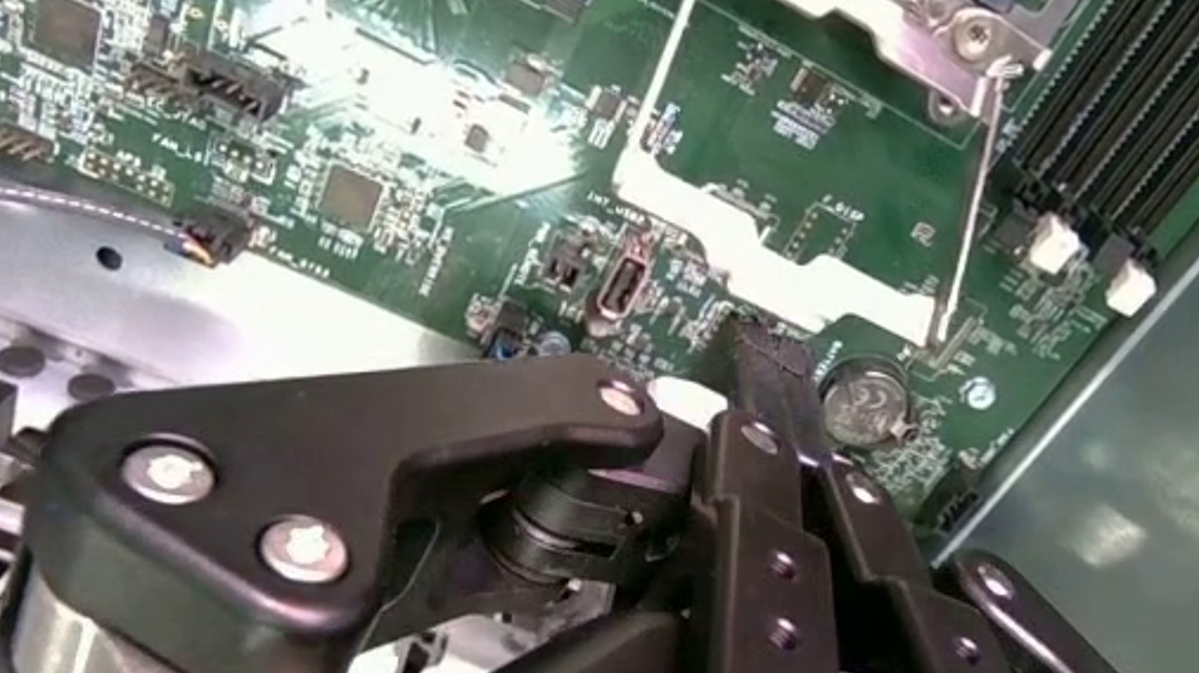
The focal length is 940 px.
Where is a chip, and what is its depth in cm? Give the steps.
Pixel: (62, 31)
Edges: (52, 56), (77, 2)
Span in the image = √((77 − 52)² + (56 − 2)²) = 60 px
Physical span ≈ 1.2 cm
Distance = focal length × physical span / span in the image = 940 × 1.2 / 60 = 18.8 cm
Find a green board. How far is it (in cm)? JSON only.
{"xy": [441, 145], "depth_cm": 19.1}
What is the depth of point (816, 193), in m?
0.197
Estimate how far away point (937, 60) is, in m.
0.174
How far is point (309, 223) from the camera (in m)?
0.200
